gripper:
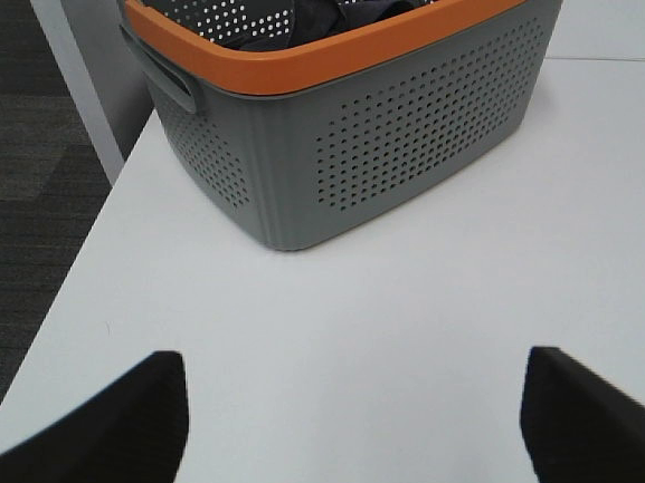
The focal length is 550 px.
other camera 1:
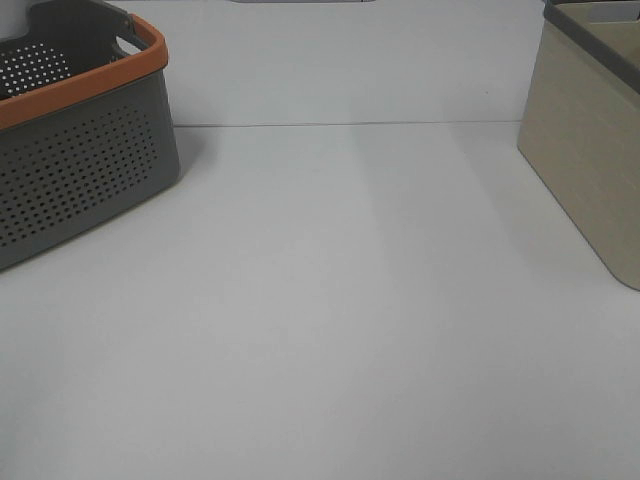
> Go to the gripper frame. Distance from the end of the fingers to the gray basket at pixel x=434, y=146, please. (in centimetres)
I estimate 38.5cm.
